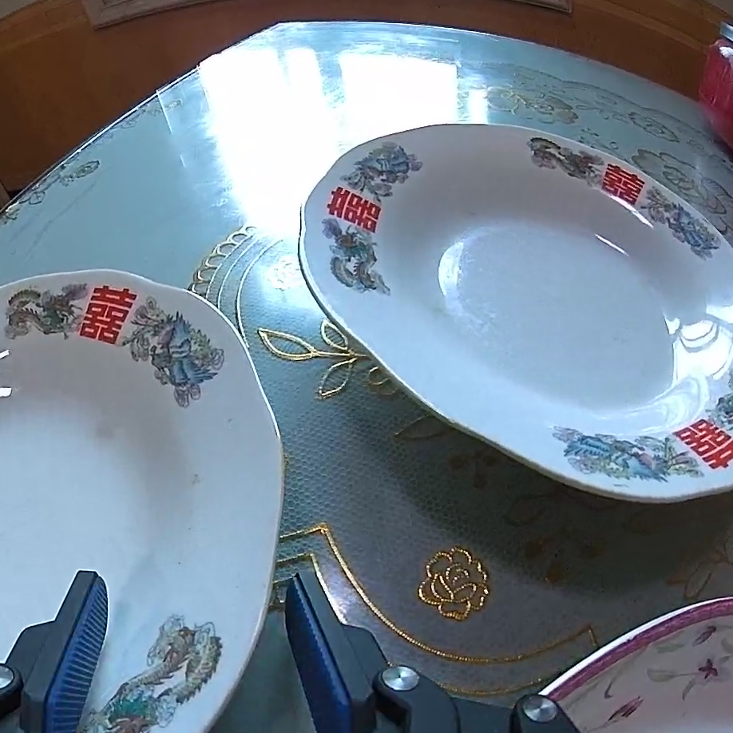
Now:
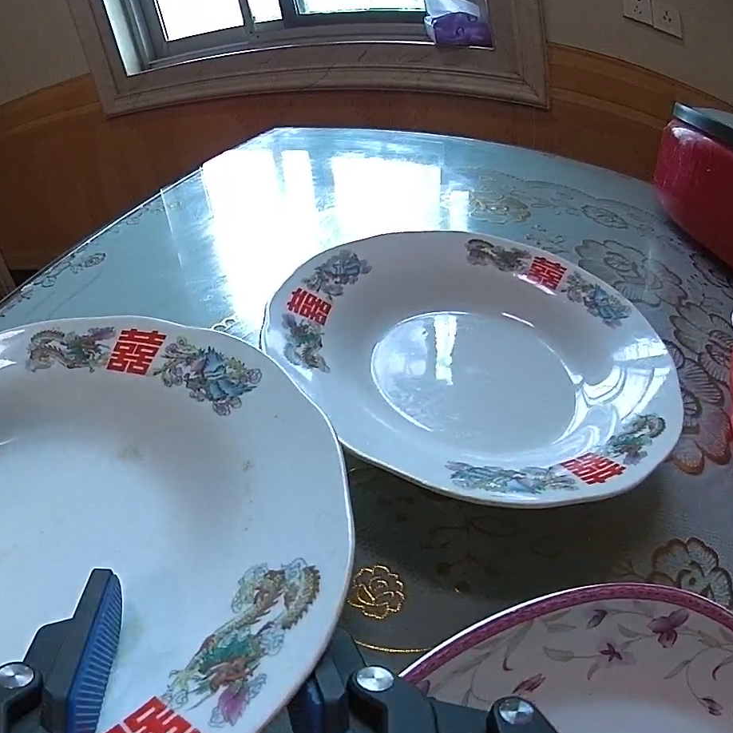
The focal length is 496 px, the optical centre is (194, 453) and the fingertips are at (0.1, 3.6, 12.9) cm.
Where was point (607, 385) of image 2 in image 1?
[701, 329]
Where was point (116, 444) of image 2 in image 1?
[92, 421]
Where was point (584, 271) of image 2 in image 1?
[662, 187]
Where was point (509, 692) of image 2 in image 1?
[596, 715]
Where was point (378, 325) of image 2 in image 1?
[437, 235]
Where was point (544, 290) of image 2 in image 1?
[623, 204]
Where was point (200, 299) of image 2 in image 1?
[212, 203]
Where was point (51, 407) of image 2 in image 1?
[30, 377]
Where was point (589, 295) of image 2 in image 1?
[673, 216]
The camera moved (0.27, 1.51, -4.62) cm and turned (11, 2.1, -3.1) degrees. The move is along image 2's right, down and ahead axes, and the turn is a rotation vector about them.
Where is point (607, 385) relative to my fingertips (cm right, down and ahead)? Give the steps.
In image 1: (701, 329)
Lens distortion: too large to triangulate
Estimated depth ≈ 17.5 cm
Right of the camera ≈ 19.9 cm
Down from the camera ≈ -3.3 cm
From the fingertips = (right, down, depth) - fingertips = (19.9, -3.3, 17.5) - (0.1, 3.6, 12.9) = (19.8, -6.9, 4.6) cm
Would the fingertips close on that exact spot? no
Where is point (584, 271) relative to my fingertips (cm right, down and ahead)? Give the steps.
In image 1: (662, 187)
Lens distortion: too large to triangulate
Estimated depth ≈ 19.8 cm
Right of the camera ≈ 21.7 cm
Down from the camera ≈ -10.1 cm
From the fingertips = (right, down, depth) - fingertips = (21.7, -10.1, 19.8) - (0.1, 3.6, 12.9) = (21.6, -13.7, 6.9) cm
Would the fingertips close on that exact spot? no
